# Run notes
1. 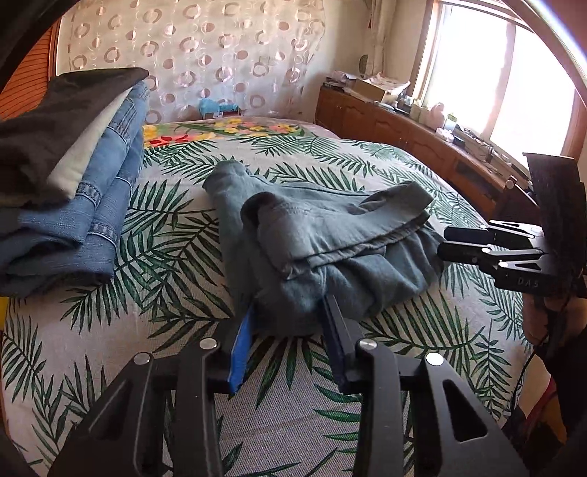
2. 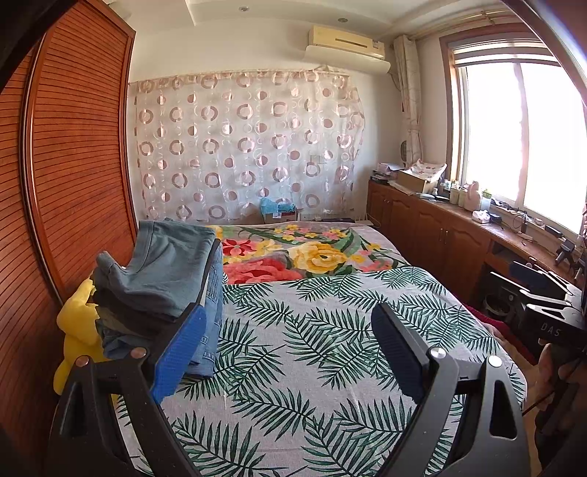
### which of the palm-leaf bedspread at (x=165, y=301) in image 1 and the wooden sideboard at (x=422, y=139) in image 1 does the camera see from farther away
Probably the wooden sideboard.

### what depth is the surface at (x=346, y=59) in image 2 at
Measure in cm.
141.8cm.

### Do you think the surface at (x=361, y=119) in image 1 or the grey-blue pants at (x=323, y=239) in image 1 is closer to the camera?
The grey-blue pants at (x=323, y=239) in image 1 is closest.

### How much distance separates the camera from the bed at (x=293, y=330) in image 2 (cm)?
Depth: 34.6cm.

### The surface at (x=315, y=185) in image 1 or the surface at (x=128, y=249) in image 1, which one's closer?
The surface at (x=128, y=249) in image 1 is the nearer one.

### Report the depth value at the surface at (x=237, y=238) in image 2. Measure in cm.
Maybe 123.2cm.

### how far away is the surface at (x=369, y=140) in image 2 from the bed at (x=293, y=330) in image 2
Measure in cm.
Around 209.3cm.

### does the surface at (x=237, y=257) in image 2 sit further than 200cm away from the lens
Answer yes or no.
No

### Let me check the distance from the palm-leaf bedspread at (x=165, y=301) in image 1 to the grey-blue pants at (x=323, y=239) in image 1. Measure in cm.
About 10.2cm, straight-line.

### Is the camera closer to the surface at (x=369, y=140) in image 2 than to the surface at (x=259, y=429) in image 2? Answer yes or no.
No

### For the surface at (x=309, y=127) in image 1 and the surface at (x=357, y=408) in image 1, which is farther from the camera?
I think the surface at (x=309, y=127) in image 1.

